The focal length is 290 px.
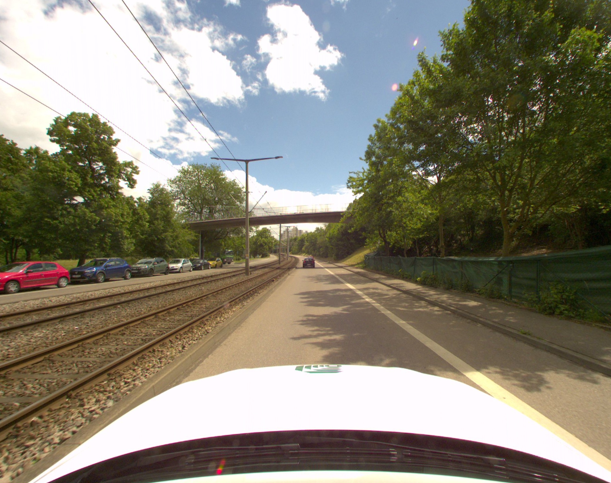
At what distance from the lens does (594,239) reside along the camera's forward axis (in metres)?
21.2

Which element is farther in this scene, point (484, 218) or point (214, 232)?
point (214, 232)

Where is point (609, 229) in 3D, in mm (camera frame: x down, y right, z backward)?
(-790, 21212, -19249)

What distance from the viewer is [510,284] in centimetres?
812

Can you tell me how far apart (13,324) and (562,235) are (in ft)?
98.4

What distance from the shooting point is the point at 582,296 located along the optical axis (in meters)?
5.84

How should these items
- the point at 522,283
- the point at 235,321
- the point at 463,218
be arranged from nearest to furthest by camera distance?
1. the point at 235,321
2. the point at 522,283
3. the point at 463,218

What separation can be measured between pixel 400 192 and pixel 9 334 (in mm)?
19603

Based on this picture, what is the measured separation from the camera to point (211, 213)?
51.6 m

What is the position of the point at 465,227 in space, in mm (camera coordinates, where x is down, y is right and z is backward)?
(-1421, 17316, -30410)

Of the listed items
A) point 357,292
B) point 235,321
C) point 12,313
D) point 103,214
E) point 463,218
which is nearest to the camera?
point 235,321

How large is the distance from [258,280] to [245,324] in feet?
49.7

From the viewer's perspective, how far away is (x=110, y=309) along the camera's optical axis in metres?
9.28

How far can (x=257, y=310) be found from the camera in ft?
27.7

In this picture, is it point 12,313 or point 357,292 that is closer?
point 12,313

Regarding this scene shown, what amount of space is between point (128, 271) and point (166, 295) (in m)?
10.8

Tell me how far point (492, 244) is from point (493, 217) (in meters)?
2.78

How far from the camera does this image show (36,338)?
5848mm

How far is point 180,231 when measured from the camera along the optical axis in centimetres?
3775

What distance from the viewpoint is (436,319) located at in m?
6.87

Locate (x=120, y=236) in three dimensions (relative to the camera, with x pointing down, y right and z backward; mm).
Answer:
(-320, -14914, -23636)

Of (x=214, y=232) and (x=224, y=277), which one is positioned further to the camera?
(x=214, y=232)

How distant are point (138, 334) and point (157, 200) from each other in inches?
1233
